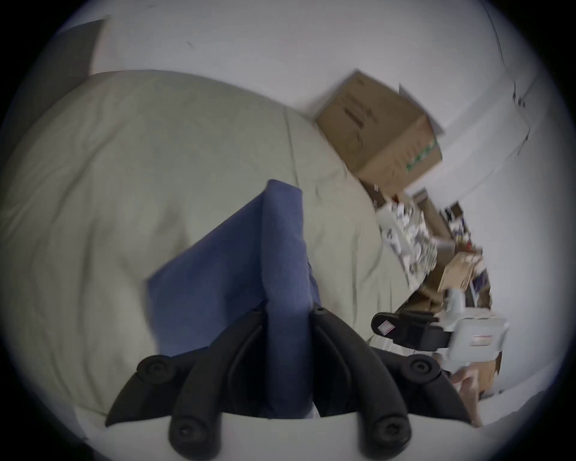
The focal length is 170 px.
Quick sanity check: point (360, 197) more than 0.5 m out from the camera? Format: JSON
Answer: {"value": true}
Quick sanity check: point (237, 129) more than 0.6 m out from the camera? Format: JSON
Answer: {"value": false}
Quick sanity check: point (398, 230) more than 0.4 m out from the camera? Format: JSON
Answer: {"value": true}
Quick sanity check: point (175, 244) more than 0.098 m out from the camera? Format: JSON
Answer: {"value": true}
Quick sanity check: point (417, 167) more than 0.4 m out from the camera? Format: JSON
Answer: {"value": true}
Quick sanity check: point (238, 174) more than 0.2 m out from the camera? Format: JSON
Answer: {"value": true}
